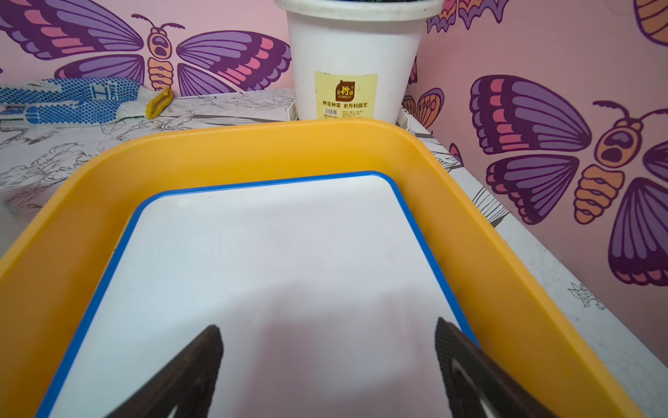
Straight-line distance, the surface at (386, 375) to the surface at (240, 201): 15.0 cm.
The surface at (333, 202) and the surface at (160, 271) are 12.8 cm apart.
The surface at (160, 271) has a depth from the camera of 15.3 cm.
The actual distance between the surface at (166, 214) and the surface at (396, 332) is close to 18.2 cm.
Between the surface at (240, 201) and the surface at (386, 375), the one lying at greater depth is the surface at (240, 201).
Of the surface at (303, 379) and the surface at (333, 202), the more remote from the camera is the surface at (333, 202).
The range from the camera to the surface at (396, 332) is 13.4 cm.
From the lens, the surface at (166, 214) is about 18.2 cm away.
